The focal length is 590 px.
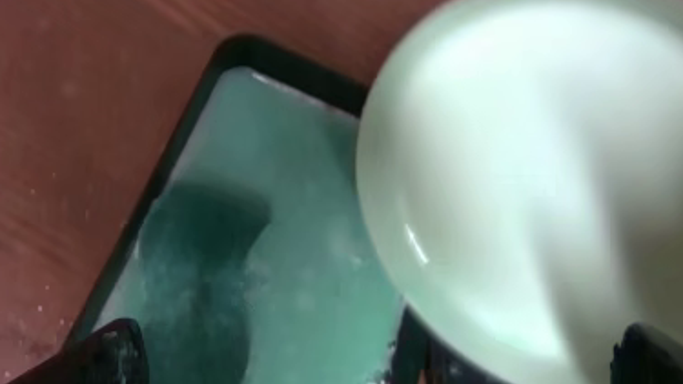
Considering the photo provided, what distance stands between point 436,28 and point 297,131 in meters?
0.198

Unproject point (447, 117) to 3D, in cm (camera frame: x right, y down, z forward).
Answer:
(4.2, -3.0, 23.3)

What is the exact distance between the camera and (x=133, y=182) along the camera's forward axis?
372 mm

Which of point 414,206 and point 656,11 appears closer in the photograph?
point 656,11

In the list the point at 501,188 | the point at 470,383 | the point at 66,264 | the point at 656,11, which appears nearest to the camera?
the point at 656,11

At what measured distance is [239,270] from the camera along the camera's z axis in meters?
0.370

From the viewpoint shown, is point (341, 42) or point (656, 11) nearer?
point (656, 11)

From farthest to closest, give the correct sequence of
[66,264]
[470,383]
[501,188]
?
1. [470,383]
2. [66,264]
3. [501,188]

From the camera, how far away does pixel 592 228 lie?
227 mm

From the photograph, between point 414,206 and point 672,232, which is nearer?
point 672,232

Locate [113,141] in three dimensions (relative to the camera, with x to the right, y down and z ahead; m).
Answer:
(-0.141, -0.032, 0.376)

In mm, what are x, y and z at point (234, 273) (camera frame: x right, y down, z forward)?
(-64, 49, 369)

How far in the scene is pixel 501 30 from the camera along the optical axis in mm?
214

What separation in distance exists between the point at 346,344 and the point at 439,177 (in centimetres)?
17.4

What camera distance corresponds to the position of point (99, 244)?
357 millimetres

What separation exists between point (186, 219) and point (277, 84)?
11.1 centimetres

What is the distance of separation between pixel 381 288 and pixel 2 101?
260 mm

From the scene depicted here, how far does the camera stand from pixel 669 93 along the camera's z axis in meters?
0.202

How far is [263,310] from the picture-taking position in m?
0.368

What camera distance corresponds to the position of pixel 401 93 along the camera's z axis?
23.5 cm

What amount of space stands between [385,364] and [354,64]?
217 millimetres

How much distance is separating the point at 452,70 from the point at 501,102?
0.075 ft

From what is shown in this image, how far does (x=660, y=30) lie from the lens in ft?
0.644
